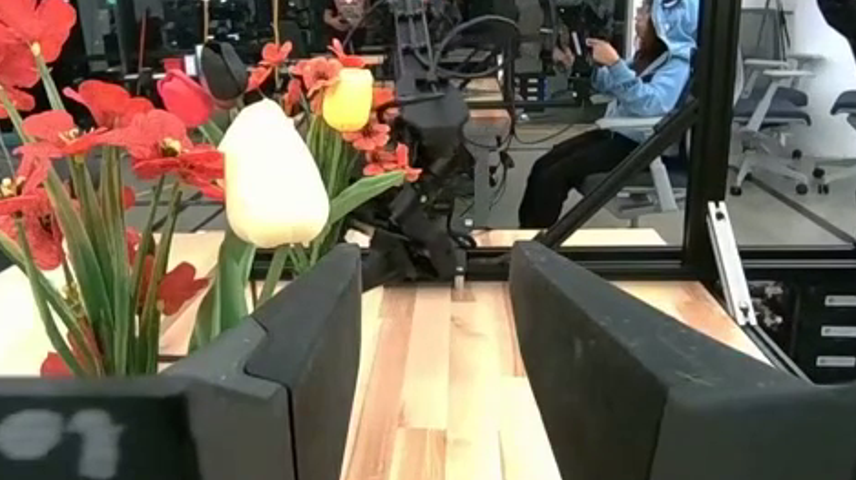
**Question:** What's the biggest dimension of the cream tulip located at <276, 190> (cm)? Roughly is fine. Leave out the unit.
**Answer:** 5

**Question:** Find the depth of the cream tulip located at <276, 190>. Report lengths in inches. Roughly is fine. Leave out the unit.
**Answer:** 8

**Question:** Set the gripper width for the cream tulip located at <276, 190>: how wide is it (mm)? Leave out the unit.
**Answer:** 32

